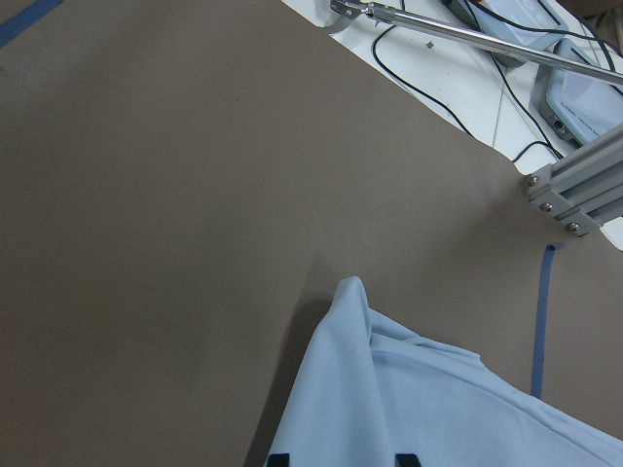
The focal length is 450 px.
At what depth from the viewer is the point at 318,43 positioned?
361mm

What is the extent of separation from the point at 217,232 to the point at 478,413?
0.198 metres

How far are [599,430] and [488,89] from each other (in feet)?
1.571

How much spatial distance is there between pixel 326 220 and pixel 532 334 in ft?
0.596

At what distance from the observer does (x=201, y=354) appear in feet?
0.738

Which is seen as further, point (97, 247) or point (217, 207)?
point (217, 207)

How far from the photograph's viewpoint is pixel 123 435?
19.6cm

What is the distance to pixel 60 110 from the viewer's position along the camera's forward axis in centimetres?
24.3

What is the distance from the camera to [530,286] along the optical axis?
0.358 m

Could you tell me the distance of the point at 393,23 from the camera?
1.869 feet

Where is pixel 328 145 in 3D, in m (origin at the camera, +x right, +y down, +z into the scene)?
(0.012, -0.064, 0.321)

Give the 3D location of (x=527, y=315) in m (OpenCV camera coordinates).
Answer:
(0.163, 0.060, 0.342)

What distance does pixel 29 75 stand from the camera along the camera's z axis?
24.3 cm

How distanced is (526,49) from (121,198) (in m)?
0.614

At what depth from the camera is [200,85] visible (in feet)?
0.955

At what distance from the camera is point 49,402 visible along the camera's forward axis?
0.621 ft

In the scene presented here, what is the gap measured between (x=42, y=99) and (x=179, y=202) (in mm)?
89

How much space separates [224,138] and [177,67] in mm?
56

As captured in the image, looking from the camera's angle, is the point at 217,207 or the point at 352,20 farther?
the point at 352,20

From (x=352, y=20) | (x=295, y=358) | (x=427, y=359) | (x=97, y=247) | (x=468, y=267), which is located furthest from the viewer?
(x=352, y=20)

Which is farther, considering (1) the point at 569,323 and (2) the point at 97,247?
(1) the point at 569,323

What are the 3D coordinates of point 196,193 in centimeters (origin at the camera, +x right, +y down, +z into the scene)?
(-6.6, -2.5, 25.9)

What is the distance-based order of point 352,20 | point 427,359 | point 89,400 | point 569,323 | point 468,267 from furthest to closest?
1. point 352,20
2. point 569,323
3. point 468,267
4. point 427,359
5. point 89,400
